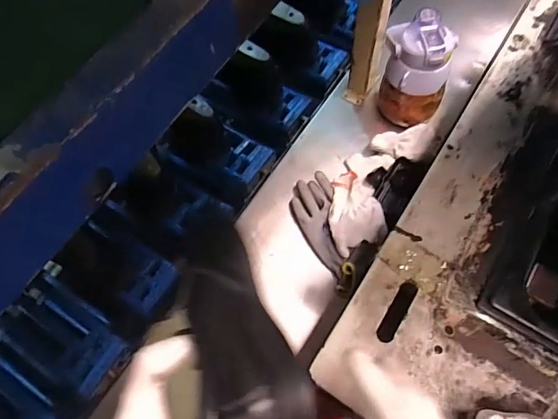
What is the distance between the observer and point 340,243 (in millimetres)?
642

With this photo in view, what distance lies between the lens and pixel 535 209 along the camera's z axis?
527 millimetres

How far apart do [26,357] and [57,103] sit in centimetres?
76.4

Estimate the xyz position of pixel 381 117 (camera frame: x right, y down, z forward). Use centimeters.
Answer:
(19.9, -17.7, 80.2)

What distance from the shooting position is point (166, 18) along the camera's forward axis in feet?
1.09

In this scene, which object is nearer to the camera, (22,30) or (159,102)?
(159,102)

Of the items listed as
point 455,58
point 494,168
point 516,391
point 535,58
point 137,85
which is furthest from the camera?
point 455,58

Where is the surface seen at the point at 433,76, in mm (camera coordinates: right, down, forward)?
(249, -214, 667)

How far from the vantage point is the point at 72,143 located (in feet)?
0.98

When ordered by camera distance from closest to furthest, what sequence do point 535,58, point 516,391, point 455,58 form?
point 516,391 < point 535,58 < point 455,58

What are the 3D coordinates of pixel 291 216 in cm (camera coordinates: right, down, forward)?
(2.2, 1.2, 70.0)

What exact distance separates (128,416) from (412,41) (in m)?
0.62

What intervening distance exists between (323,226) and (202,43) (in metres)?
0.38

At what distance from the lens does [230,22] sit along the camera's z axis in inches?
15.39

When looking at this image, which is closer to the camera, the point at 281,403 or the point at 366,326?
the point at 281,403

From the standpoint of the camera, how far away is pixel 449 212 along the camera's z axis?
0.53 meters

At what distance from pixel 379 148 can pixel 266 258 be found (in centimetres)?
27.7

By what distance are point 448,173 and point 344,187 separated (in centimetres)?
17.2

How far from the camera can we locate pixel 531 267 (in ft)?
1.69

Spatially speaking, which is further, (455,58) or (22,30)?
(455,58)

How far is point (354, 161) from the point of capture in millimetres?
741

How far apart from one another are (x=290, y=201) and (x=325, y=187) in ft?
0.21

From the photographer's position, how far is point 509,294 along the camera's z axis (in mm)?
477
